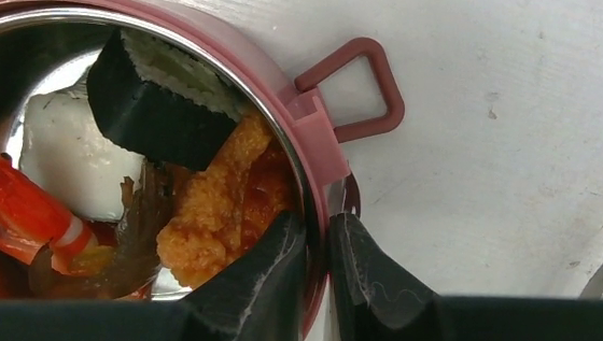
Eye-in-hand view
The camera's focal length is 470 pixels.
Question: Depth check: which is nearer the camera, point 286,162 or point 566,252? Reply in plain English.
Answer: Point 286,162 is closest.

Question: what is distance between point 363,96 and point 566,252
Reply in plain English.
Answer: I get 4.8 in.

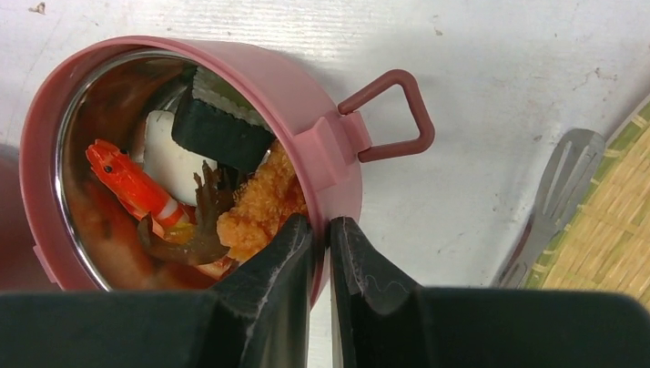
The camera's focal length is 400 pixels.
Question: Depth check: which is nearer the camera, point 322,170 or point 350,10? Reply in plain English.
Answer: Point 322,170 is closest.

Question: what is distance between point 322,170 and point 424,58
Reply in plain English.
Answer: I get 5.0 in.

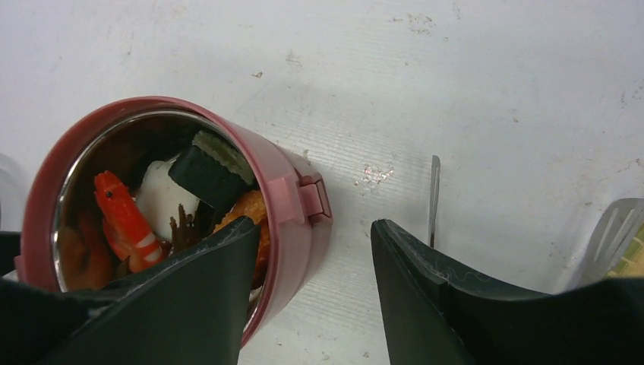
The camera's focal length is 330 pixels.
Question: Depth check: which is nearer the camera, point 522,214 or point 157,249? Reply in plain English.
Answer: Point 157,249 is closest.

Question: what is distance between point 435,281 and point 97,224
Reply in plain English.
Answer: I get 8.1 in.

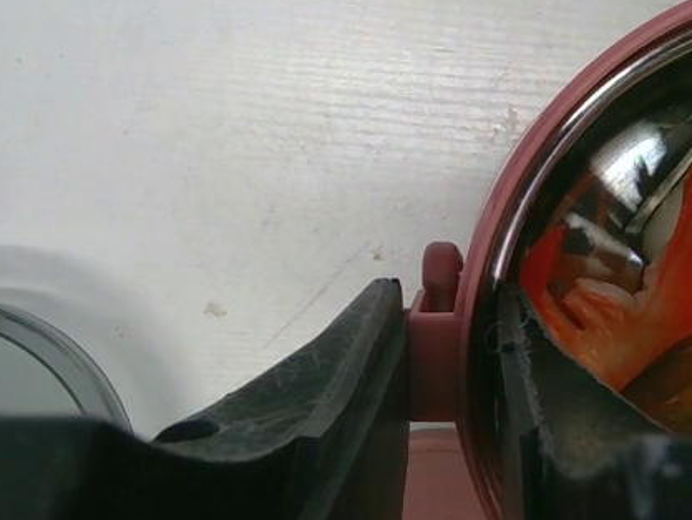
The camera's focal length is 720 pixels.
Question: what is distance between point 500,82 and point 236,118
Reply in plain English.
Answer: I get 4.3 in.

